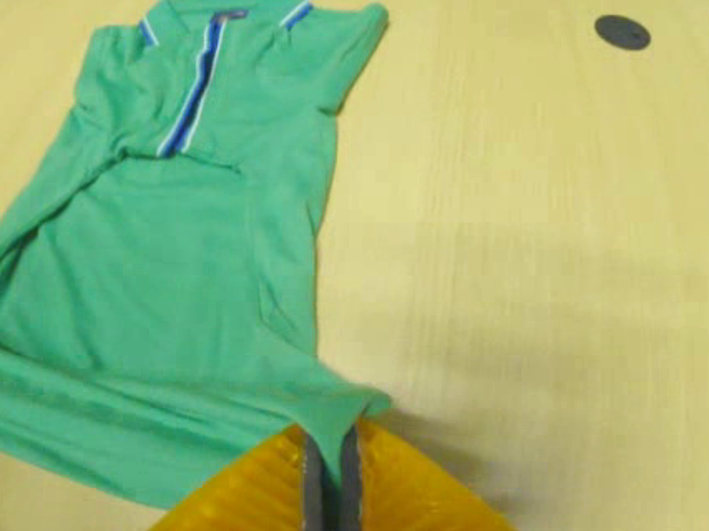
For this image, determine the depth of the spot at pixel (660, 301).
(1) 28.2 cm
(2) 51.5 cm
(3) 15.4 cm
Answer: 1
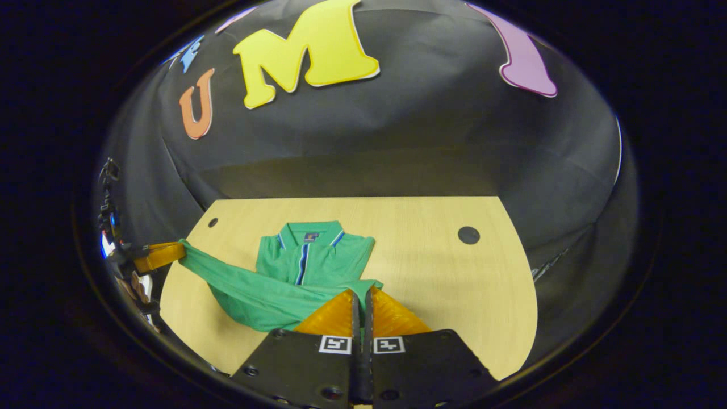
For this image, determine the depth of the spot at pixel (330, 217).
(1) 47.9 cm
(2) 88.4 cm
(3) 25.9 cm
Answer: 1
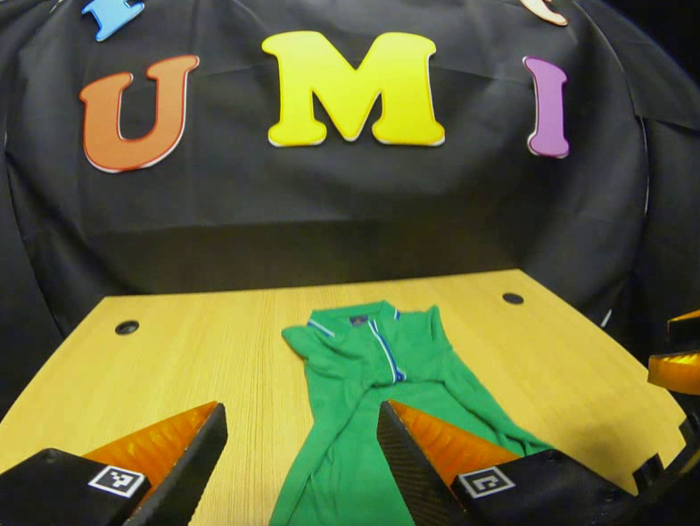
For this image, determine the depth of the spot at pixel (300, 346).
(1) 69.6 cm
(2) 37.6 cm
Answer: 2
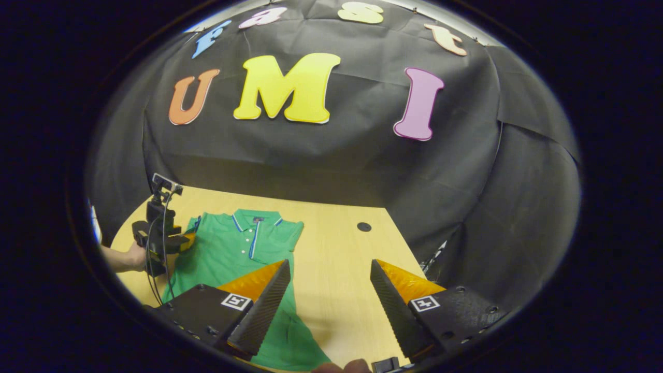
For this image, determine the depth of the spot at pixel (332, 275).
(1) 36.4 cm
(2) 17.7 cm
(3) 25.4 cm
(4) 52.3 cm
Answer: 1
